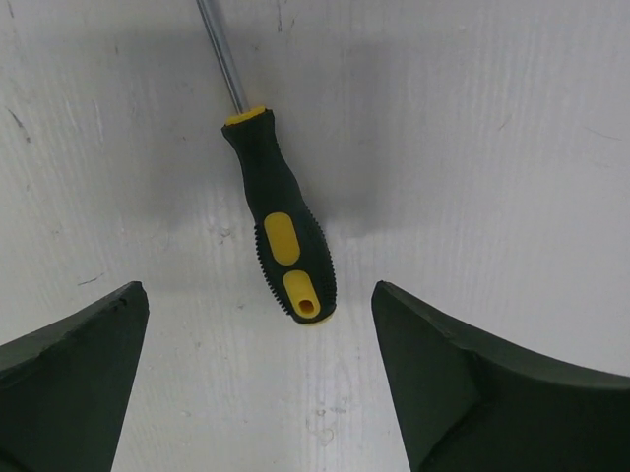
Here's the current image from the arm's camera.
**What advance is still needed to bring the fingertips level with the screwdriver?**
Around 10 mm to go.

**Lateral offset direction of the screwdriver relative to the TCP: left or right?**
Right, as far as I can tell.

